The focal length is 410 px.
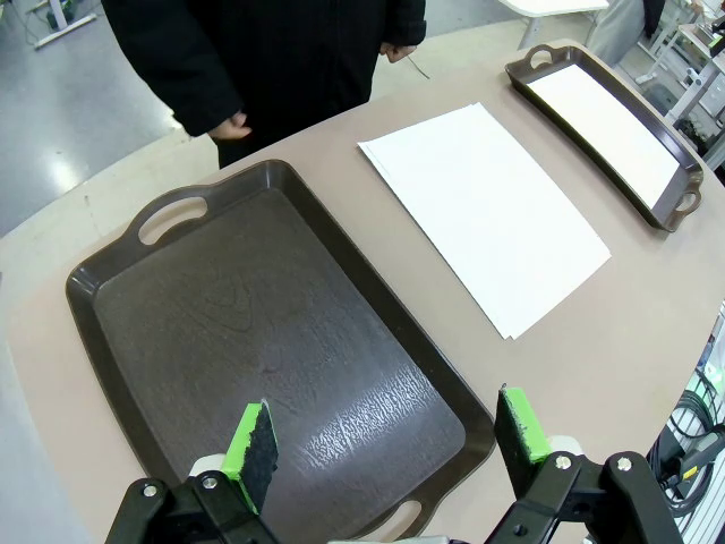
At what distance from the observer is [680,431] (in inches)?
21.08

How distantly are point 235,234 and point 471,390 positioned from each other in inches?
11.48

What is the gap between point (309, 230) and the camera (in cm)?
44.0

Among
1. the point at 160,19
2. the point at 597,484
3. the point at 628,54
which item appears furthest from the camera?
the point at 628,54

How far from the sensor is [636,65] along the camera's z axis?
84.25 inches

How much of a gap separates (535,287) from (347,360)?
0.239m

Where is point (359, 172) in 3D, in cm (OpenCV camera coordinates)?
(-0.3, -12.7, 48.7)

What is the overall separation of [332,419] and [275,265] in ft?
0.545

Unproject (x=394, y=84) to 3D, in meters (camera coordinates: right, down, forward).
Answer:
(0.156, -0.916, 1.799)

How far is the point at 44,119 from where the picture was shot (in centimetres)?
156.8

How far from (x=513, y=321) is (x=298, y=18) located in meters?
0.471

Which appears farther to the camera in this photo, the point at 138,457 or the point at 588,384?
the point at 588,384

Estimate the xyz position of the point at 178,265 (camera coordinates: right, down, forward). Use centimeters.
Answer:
(-19.4, -1.3, 40.5)

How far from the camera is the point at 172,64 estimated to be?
412 mm

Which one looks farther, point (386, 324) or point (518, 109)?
point (518, 109)

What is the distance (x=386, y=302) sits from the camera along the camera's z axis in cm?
40.2

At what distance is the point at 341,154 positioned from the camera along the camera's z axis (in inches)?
19.52

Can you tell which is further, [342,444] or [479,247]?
[479,247]

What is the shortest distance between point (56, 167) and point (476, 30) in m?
2.433

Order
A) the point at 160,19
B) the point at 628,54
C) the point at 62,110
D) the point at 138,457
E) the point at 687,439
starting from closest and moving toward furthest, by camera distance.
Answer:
the point at 138,457, the point at 160,19, the point at 687,439, the point at 62,110, the point at 628,54

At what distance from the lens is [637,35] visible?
139.2 cm

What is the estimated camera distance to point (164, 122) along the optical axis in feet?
5.298

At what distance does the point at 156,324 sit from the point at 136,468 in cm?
14.7
